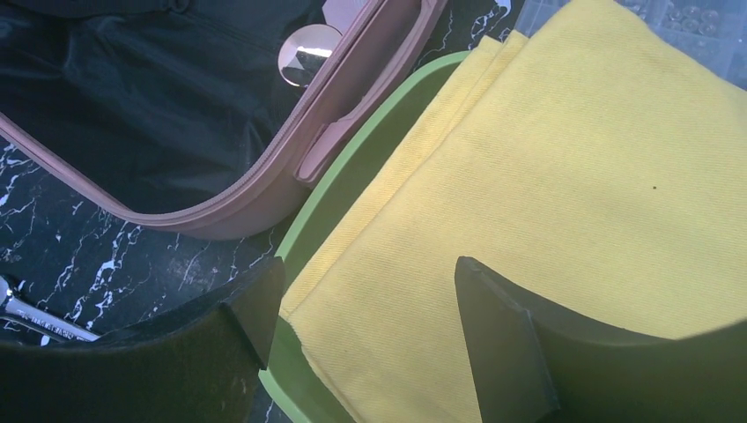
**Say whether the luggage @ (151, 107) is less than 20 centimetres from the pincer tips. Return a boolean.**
False

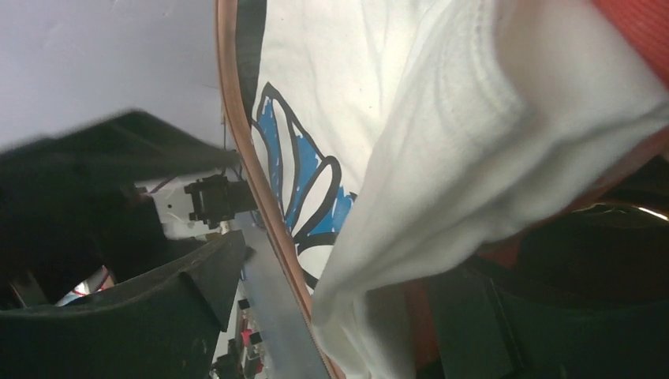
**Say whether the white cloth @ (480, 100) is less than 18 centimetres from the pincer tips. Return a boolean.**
True

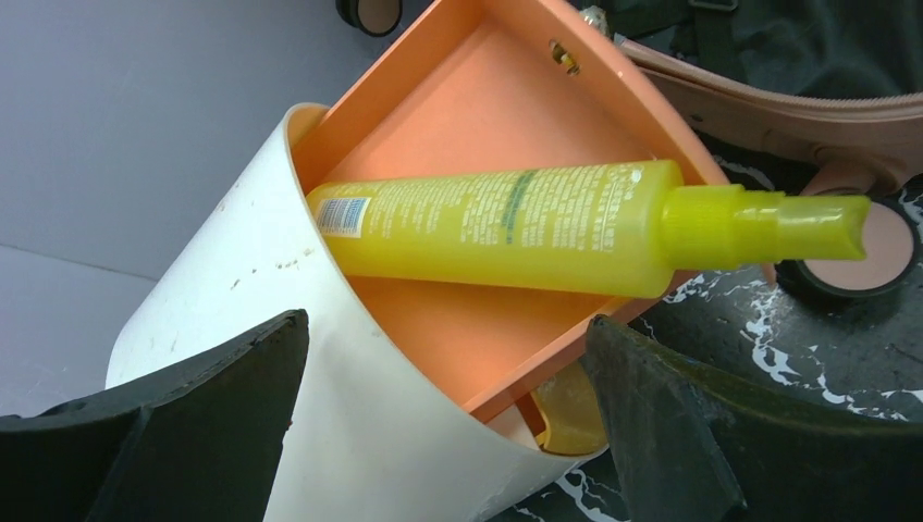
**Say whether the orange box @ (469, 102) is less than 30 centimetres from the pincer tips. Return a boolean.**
True

